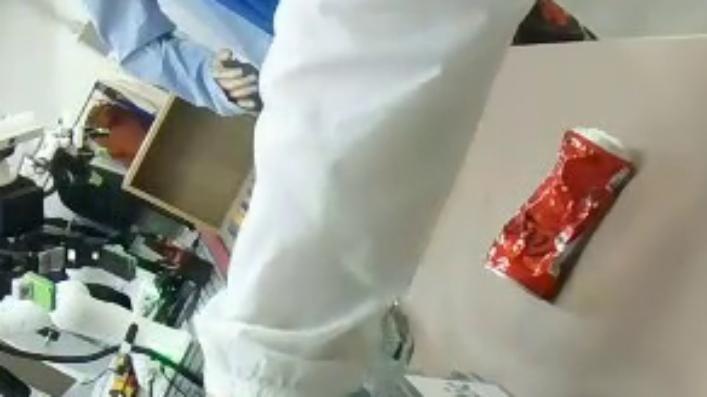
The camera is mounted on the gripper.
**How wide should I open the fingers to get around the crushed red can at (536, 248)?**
4.6 centimeters

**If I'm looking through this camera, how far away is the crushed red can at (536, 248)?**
60.5 centimeters

